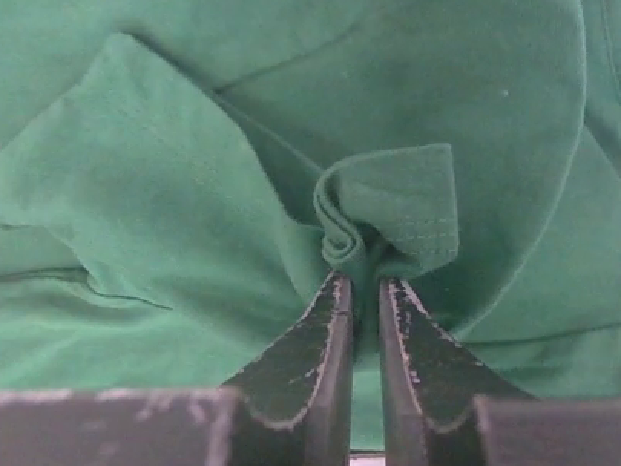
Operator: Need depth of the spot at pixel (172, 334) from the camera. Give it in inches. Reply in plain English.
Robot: 10.2 inches or so.
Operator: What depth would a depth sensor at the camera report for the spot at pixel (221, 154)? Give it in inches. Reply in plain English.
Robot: Somewhere near 8.4 inches.
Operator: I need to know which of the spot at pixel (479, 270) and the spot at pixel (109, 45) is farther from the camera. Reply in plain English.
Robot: The more distant is the spot at pixel (109, 45).
